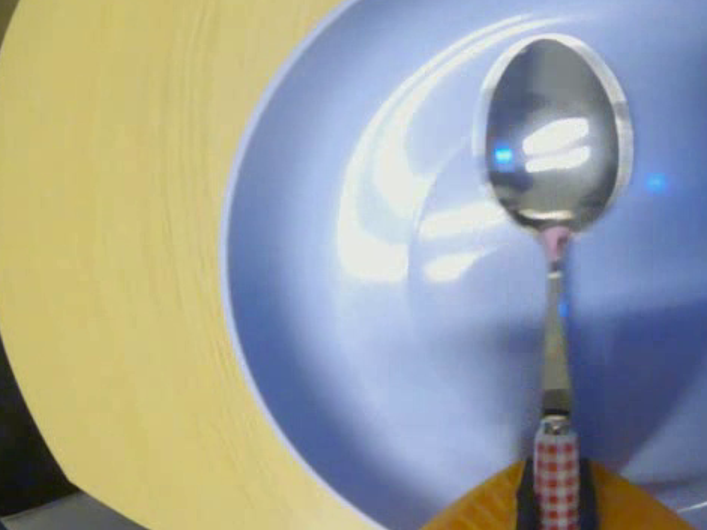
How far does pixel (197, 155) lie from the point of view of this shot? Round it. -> 0.18 metres
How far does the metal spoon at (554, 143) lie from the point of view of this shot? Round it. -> 0.11 metres
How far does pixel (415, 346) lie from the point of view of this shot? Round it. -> 0.14 metres
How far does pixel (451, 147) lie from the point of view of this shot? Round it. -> 0.12 metres
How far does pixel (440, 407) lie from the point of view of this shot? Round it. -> 0.14 metres
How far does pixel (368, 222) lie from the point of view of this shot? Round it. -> 0.14 metres
